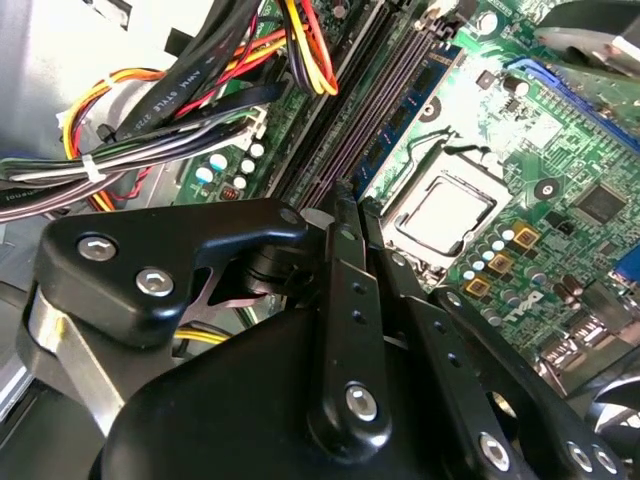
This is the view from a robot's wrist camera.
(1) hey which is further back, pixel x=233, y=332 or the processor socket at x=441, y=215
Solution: Pixel x=233, y=332.
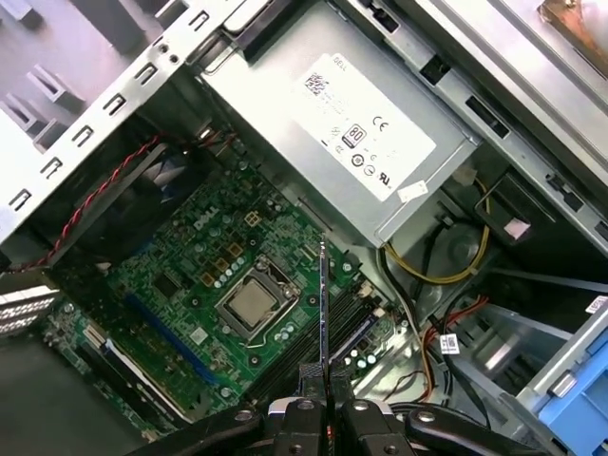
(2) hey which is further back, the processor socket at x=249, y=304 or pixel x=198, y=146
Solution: The processor socket at x=249, y=304.
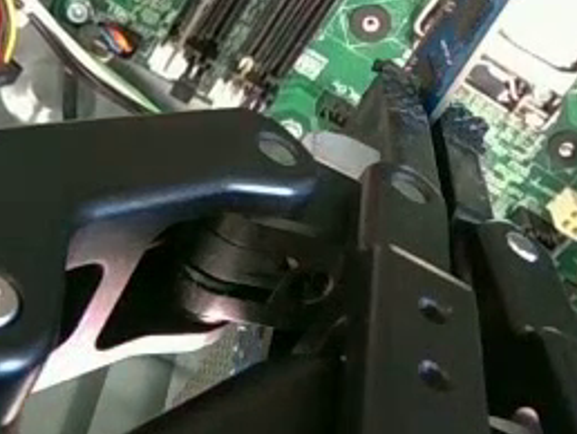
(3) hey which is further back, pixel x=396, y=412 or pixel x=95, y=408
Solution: Pixel x=95, y=408.
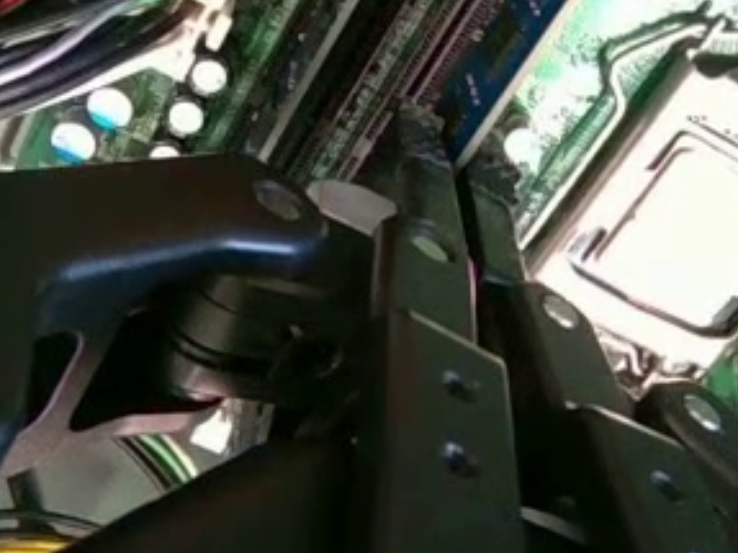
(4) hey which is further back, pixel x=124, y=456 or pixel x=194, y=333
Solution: Pixel x=124, y=456.
